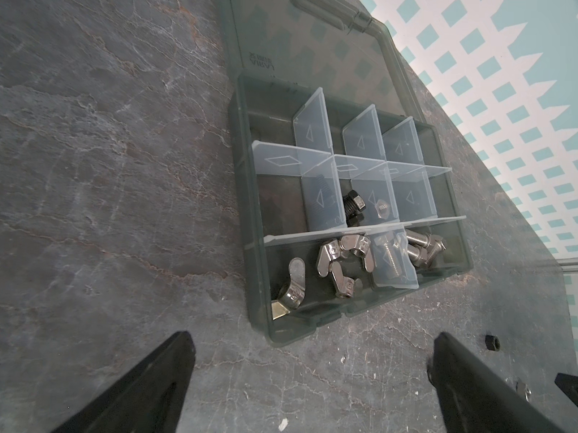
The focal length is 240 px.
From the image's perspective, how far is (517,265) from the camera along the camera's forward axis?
1.611 ft

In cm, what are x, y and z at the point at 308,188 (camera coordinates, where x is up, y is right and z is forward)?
(2.7, 2.2, 24.5)

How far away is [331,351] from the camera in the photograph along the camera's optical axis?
0.233 meters

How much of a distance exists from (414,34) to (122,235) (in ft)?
1.833

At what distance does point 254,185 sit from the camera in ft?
0.583

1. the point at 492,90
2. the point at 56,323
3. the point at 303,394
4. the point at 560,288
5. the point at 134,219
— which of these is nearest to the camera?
the point at 56,323

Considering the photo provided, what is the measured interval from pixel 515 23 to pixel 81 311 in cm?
65.2

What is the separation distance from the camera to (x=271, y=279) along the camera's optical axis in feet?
0.710

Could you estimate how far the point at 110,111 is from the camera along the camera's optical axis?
19.1 cm

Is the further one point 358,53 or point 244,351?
point 358,53

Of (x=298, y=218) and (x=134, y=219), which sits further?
(x=298, y=218)

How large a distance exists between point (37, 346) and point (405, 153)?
1.177ft

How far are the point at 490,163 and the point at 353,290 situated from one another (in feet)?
1.849

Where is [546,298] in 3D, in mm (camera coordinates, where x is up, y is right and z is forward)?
(-188, 626, 537)

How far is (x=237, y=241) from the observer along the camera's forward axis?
0.701 feet

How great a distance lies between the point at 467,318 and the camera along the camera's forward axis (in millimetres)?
355

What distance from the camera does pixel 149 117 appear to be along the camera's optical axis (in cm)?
20.2

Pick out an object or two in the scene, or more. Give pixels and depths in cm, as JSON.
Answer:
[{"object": "organizer box", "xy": [297, 327], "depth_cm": 17.9}, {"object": "black screw", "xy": [353, 206], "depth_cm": 25.1}]
